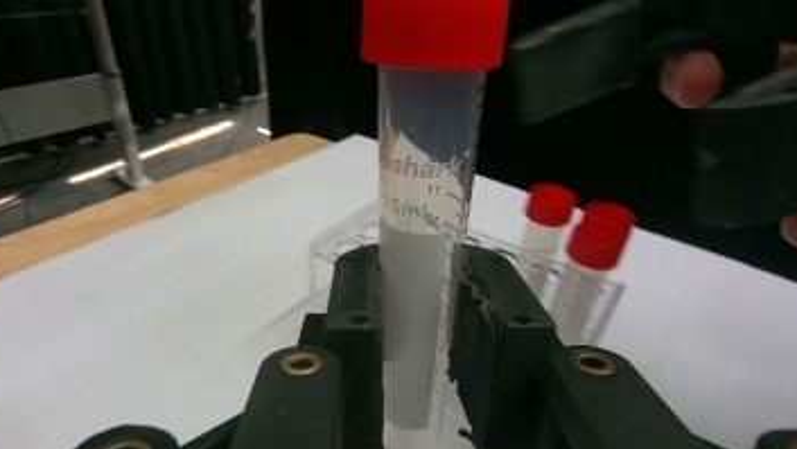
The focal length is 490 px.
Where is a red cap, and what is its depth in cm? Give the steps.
Position in the image: (423, 34)
Edge pixels: (362, 34), (504, 34)
Apparent size = 504 - 362 = 142 px
True size ~ 2.0 cm
Distance = focal length * true size / apparent size = 490 * 2.0 / 142 = 6.9 cm
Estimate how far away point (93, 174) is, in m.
1.807
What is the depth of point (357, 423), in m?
0.080
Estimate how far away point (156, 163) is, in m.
1.918
